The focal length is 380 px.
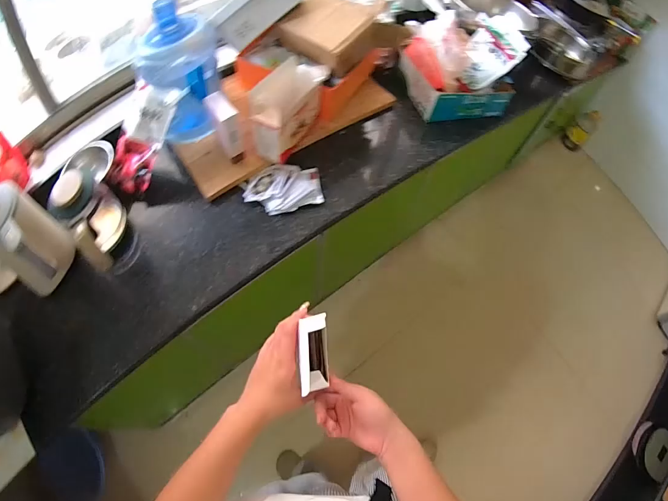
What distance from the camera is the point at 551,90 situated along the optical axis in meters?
1.348

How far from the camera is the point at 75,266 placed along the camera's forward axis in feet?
2.464

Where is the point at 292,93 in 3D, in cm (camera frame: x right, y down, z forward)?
(-9.6, -32.9, 73.7)

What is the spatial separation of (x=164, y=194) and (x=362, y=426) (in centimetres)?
70.1

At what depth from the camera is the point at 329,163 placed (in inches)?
34.59

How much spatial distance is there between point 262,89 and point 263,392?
23.00 inches

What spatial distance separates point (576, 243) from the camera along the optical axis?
1.713 meters

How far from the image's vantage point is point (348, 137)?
949mm

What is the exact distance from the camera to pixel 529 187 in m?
1.888

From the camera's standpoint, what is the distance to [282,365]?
0.442 m

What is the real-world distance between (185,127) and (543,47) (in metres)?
1.366

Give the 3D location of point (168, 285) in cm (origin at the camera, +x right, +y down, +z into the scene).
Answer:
(-34.6, 6.5, 72.0)

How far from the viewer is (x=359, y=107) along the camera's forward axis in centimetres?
94.7

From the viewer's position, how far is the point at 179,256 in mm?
752

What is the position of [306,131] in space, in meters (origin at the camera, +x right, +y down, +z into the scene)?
(-0.070, -0.280, 0.855)
